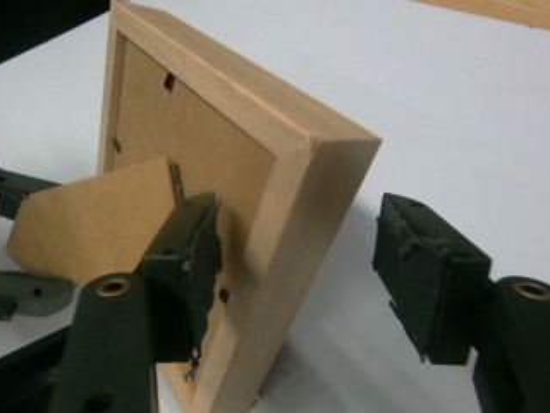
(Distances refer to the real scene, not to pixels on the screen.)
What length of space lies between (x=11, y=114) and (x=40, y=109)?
2.9 centimetres

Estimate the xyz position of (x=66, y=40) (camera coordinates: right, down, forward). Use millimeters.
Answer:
(-237, -188, 412)

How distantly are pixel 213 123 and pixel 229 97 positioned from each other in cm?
1.5

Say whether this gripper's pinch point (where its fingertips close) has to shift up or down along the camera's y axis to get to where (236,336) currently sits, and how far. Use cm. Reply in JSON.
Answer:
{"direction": "down", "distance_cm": 3.0}

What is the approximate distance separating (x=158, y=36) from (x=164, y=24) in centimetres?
1.9

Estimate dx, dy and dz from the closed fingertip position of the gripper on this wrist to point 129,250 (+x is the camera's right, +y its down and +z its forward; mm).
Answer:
(-56, 9, 18)

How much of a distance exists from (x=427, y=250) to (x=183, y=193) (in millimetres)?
82

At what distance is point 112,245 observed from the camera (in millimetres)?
133

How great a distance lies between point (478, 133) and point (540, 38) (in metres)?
0.114

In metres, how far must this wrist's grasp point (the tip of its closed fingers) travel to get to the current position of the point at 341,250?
0.083

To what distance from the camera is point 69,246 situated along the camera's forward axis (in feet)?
0.461

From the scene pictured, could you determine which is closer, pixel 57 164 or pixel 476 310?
pixel 476 310

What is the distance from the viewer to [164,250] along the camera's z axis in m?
0.071

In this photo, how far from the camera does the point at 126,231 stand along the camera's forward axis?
0.130 m

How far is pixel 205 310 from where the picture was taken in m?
0.081

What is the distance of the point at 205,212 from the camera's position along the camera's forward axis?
8.8cm

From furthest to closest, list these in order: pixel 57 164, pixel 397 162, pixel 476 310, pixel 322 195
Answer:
pixel 57 164
pixel 397 162
pixel 322 195
pixel 476 310

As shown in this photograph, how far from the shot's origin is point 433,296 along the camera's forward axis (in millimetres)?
72

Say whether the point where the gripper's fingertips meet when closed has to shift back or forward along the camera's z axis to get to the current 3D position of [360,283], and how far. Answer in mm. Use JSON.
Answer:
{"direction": "forward", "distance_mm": 64}

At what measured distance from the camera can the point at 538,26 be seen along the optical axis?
31.7cm

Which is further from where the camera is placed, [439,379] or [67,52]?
[67,52]

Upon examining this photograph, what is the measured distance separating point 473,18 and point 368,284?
0.836ft

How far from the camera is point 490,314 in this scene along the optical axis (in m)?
0.067

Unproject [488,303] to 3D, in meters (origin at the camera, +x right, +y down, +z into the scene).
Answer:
(0.038, 0.017, 0.068)

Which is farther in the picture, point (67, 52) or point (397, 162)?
point (67, 52)

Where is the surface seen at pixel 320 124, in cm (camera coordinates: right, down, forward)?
(1.1, -1.9, 8.8)

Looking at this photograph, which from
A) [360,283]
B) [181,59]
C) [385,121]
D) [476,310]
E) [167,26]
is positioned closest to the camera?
[476,310]
